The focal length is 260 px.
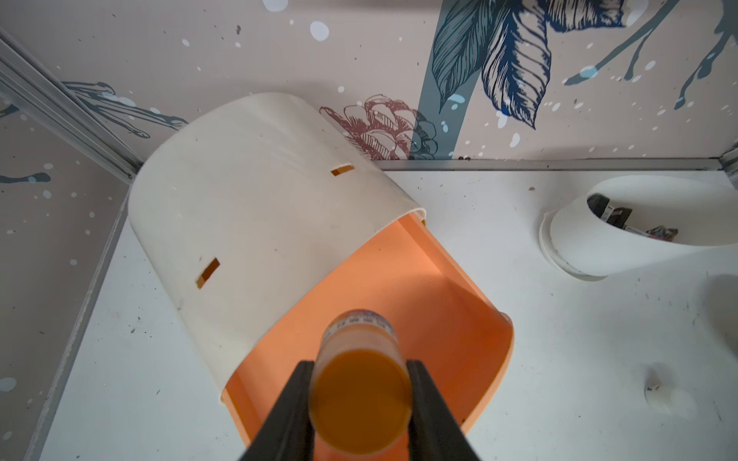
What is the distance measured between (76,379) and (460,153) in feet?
2.274

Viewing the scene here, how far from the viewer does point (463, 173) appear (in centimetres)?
48.9

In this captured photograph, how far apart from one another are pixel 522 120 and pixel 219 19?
0.491 meters

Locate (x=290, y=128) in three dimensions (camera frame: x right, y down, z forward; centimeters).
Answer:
(-5.9, -7.3, 20.7)

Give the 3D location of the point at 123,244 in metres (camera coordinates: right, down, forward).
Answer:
(-0.396, 0.030, 0.425)

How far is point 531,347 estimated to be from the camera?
0.376m

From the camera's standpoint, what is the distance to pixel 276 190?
0.590 feet

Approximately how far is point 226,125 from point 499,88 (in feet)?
1.350

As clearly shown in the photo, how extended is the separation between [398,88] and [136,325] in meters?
0.517

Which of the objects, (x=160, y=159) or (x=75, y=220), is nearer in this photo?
(x=160, y=159)

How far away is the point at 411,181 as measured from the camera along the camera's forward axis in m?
0.482

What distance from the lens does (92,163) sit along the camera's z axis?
450 mm

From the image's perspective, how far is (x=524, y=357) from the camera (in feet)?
1.219

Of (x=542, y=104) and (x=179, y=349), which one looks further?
(x=542, y=104)

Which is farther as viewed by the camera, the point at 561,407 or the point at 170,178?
the point at 561,407

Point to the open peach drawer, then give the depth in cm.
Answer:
(379,279), 23.0 cm

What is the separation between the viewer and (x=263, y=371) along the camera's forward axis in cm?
20.0

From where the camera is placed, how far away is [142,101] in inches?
15.97
